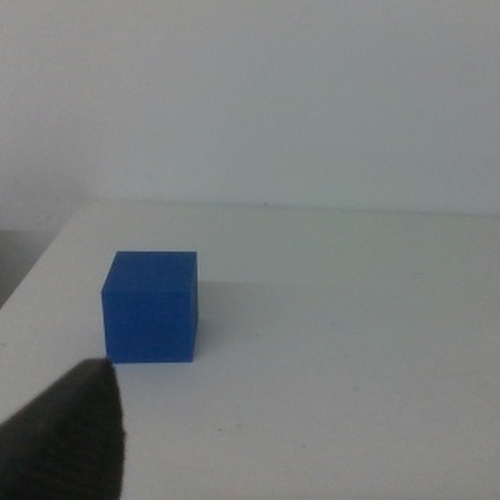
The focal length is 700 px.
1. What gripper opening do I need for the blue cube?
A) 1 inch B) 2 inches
B
